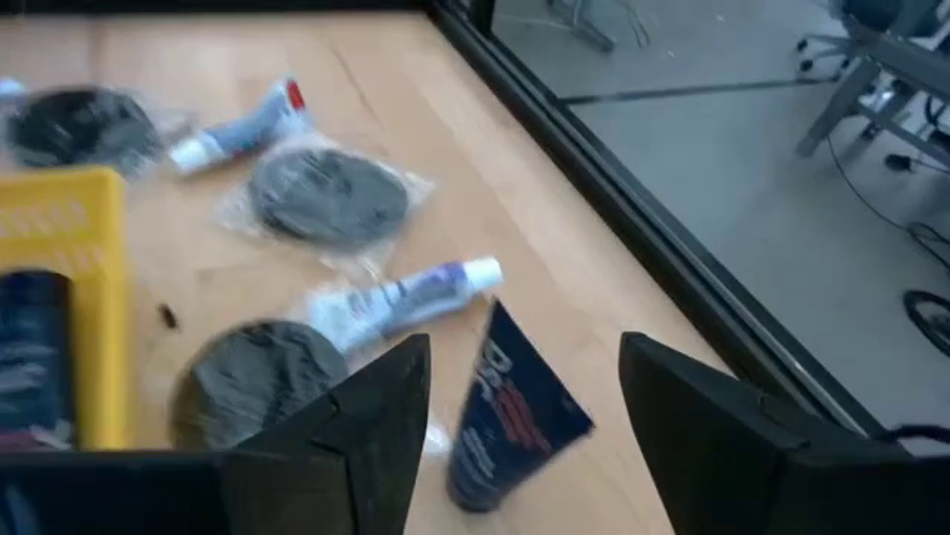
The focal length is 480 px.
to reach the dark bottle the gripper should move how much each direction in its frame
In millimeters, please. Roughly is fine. Left 176mm; down 55mm; forward 54mm.
